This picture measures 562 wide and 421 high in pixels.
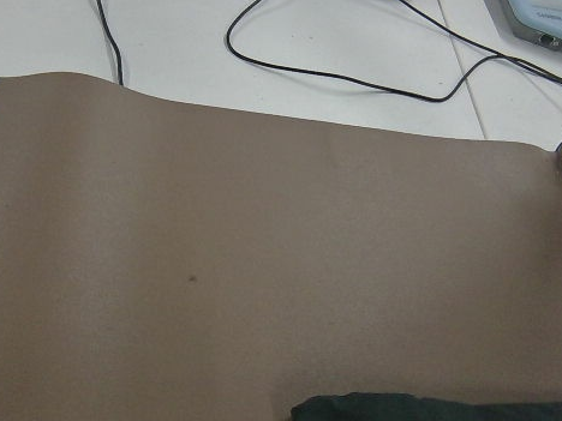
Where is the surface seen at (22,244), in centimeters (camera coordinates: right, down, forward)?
(-12.1, 1.6, 25.8)

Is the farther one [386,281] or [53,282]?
[386,281]

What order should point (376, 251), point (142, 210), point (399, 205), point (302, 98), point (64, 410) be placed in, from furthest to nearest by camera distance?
point (302, 98) > point (399, 205) > point (376, 251) > point (142, 210) > point (64, 410)

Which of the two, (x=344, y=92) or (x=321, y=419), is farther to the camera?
(x=344, y=92)

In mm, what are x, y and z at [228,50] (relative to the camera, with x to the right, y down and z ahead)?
(-50, -153, 529)

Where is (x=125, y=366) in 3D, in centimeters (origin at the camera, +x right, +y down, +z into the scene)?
(-6.7, 6.7, 24.0)

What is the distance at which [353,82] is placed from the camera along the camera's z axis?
1.767 ft

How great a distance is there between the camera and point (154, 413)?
233 mm

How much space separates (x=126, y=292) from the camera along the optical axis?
10.17 inches

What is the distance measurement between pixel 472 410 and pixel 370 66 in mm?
383

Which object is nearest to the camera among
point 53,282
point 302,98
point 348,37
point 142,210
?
point 53,282

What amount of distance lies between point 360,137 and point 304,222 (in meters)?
0.080

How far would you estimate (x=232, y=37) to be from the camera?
1.773ft

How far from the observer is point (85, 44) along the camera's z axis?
1.604ft

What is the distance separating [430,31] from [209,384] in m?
0.508

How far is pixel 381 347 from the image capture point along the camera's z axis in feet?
0.910

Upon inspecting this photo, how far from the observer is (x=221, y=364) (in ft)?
0.827

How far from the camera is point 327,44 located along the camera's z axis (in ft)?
1.868

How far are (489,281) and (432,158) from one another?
0.280ft

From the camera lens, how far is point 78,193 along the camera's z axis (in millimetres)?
280

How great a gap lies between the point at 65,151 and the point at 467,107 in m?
0.415

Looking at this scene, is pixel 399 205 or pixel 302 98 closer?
pixel 399 205

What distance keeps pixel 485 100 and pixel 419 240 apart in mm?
319
